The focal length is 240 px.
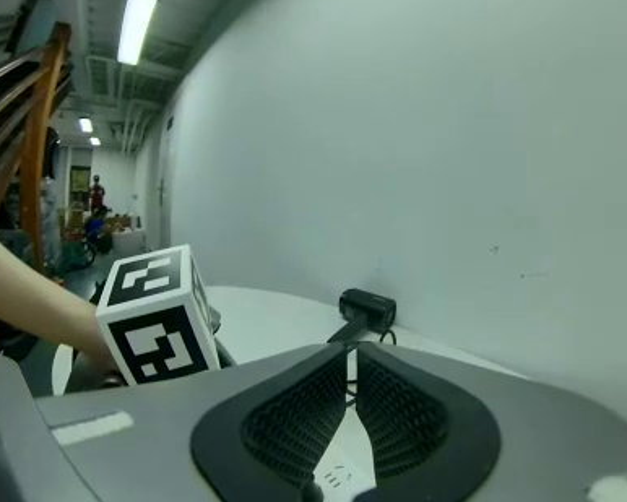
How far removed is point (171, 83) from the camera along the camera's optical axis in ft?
8.813

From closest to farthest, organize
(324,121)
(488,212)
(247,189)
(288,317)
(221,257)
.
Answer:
(488,212)
(288,317)
(324,121)
(247,189)
(221,257)

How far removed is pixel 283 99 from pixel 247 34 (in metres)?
0.715

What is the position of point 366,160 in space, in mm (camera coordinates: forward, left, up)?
(559, -126, 222)

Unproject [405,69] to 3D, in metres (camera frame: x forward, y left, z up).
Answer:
(0.447, -0.203, 0.419)

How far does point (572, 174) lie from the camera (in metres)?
0.251

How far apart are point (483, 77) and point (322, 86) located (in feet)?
1.543

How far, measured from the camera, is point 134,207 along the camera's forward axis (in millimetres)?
4551

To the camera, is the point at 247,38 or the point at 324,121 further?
the point at 247,38

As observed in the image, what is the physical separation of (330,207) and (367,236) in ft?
0.485

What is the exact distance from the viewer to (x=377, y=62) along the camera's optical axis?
0.498 m

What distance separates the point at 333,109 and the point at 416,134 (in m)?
0.281

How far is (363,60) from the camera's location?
1.741 ft

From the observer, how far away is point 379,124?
20.43 inches

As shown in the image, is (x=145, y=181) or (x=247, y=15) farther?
(x=145, y=181)

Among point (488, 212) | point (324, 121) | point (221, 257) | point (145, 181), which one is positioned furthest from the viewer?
point (145, 181)

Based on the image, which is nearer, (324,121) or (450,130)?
(450,130)

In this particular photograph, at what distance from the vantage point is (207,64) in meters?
1.550

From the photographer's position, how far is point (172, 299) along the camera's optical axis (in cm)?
14.5

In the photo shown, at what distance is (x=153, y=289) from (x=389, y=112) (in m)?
0.563

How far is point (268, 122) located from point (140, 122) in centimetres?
466.1

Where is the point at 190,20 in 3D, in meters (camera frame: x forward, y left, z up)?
(1.685, 1.284, 2.168)

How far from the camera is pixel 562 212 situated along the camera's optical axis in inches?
10.71
